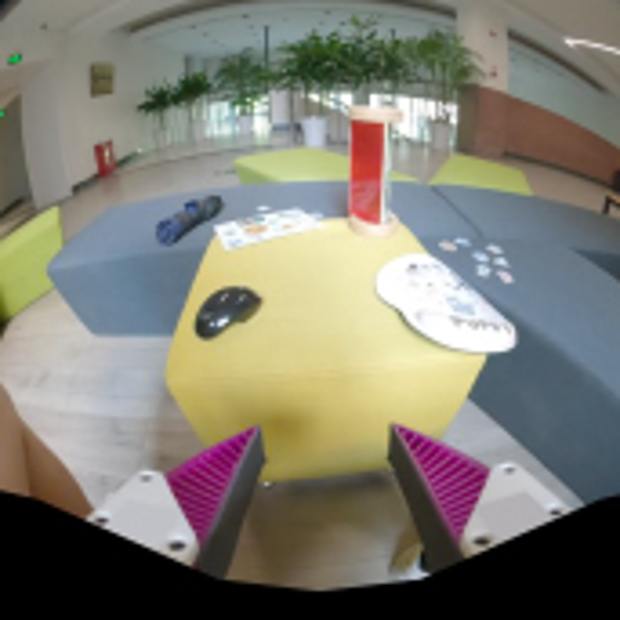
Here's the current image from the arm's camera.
- Of point (542, 215) and point (520, 433), which sits deeper in the scene? Use a full sentence.
- Measured from the camera, the farther of point (542, 215) and point (520, 433) is point (542, 215).
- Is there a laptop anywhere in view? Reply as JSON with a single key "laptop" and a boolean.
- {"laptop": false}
- The yellow table at pixel (313, 371) closer than 20 cm to the lens? Yes or no?
- no
- Which is at a greater distance from the camera, the black mouse at pixel (230, 313) or the grey table at pixel (128, 259)? Use a full sentence.
- Of the black mouse at pixel (230, 313) and the grey table at pixel (128, 259), the one sitting further away is the grey table.
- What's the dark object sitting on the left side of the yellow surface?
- a black computer mouse
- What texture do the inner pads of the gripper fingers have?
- They have a row of parallel magenta ridges.
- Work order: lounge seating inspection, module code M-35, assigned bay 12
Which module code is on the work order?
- M-35
